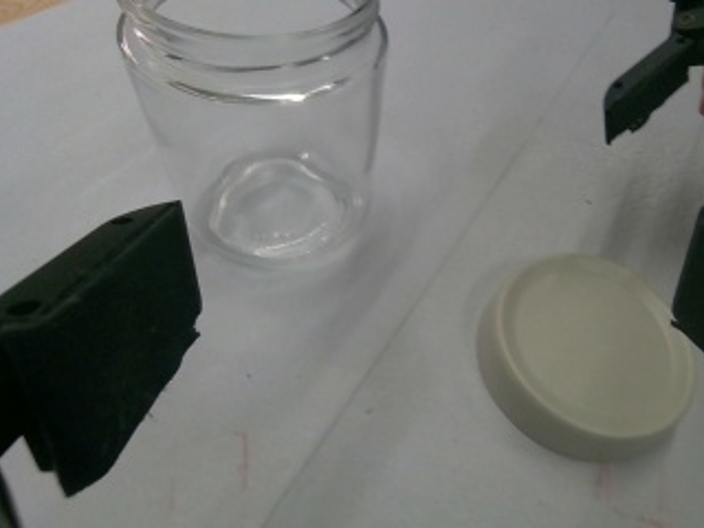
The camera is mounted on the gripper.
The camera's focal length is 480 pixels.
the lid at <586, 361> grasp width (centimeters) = 7.8
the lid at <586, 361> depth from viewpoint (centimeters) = 17.9
